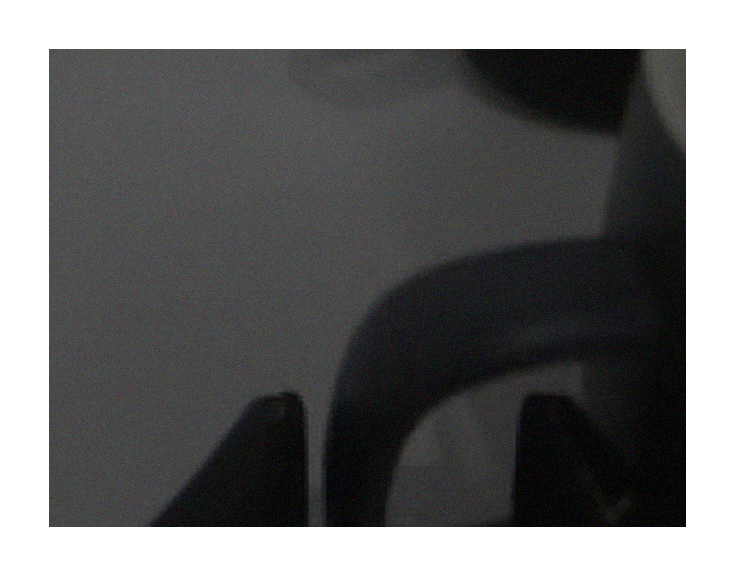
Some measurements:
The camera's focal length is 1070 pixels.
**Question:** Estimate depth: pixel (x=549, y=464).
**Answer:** around 10.0 cm

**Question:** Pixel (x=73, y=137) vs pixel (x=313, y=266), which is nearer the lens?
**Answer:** pixel (x=313, y=266)

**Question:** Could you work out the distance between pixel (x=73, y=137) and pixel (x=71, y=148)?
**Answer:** around 0.5 cm

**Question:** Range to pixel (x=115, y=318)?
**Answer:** around 20.7 cm

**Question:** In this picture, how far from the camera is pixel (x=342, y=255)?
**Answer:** around 21.1 cm

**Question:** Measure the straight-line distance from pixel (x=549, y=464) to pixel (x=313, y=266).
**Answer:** around 11.5 cm

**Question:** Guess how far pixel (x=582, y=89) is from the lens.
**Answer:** around 22.0 cm

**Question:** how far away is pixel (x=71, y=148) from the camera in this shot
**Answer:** around 25.1 cm

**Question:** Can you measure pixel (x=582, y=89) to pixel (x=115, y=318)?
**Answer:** around 10.5 cm

